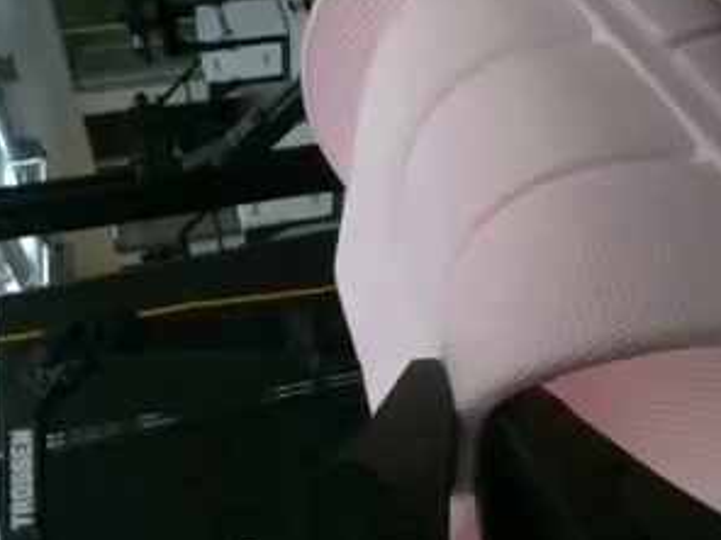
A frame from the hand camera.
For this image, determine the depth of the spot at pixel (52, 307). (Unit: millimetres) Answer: 2402 millimetres
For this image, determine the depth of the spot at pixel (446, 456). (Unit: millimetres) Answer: 77 millimetres
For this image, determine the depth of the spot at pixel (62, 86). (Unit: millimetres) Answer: 4887 millimetres
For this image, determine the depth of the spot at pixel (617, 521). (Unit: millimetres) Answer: 63 millimetres
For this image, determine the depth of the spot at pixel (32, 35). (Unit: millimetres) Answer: 4779 millimetres
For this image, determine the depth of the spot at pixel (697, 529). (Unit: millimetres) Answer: 61 millimetres
